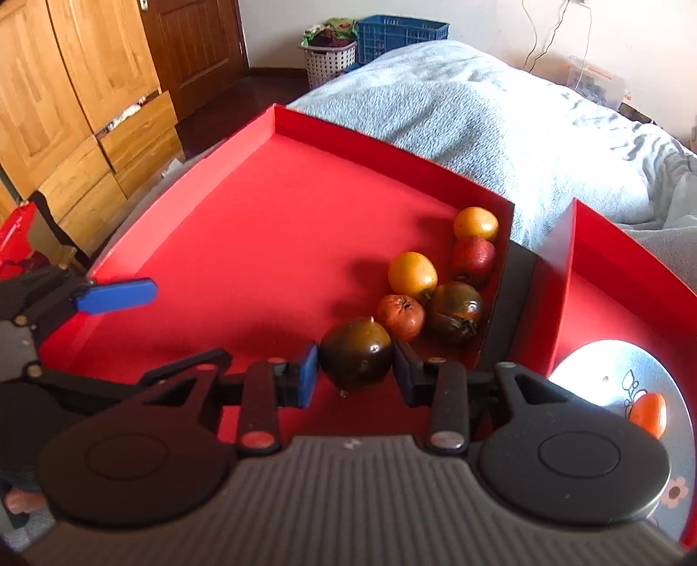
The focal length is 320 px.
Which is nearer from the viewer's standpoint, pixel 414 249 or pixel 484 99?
pixel 414 249

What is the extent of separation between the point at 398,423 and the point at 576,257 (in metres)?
0.21

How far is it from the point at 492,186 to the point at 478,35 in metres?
1.69

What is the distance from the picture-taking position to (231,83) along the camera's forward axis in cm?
205.4

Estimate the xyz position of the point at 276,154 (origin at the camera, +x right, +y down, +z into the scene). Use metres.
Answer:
(-0.070, -0.105, 0.281)

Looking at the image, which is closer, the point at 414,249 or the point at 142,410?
the point at 142,410

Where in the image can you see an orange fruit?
(649, 414)

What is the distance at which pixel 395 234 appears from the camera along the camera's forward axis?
245 mm

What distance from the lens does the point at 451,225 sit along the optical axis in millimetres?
256

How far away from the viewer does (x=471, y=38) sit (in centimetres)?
138.0

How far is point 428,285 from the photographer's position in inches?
7.88

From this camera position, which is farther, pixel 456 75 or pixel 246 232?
pixel 456 75

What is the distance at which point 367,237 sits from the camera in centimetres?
24.1

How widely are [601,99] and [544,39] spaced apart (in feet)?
1.43

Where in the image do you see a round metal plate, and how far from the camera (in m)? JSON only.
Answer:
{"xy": [610, 370], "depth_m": 0.176}

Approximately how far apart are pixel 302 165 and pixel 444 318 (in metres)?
0.18

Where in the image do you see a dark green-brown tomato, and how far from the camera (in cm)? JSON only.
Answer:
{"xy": [455, 311], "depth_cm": 18.2}

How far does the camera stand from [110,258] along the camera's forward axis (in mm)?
172

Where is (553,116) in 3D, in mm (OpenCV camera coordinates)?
(245, -185, 308)

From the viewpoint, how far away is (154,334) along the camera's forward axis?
0.594 feet
